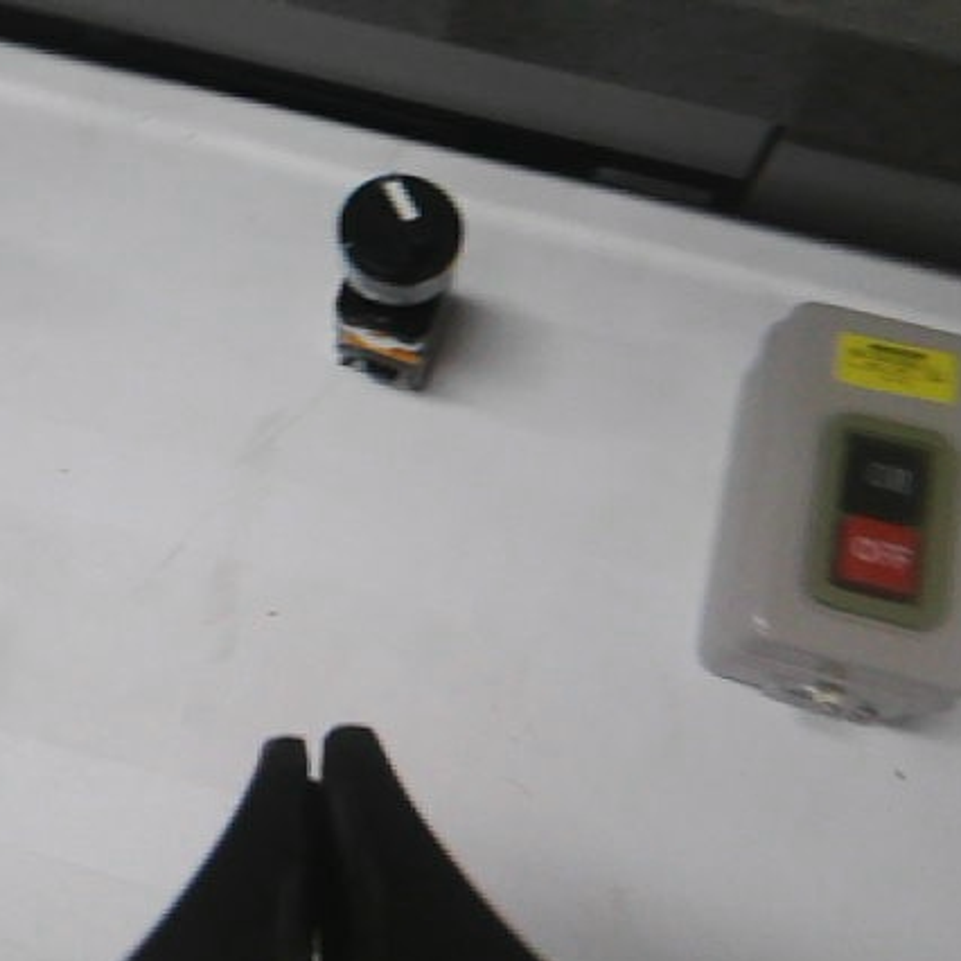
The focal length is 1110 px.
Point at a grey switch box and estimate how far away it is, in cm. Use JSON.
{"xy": [849, 592], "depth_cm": 28.0}
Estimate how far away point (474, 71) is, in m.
0.354
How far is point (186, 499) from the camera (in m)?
0.344
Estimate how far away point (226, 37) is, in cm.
37.7
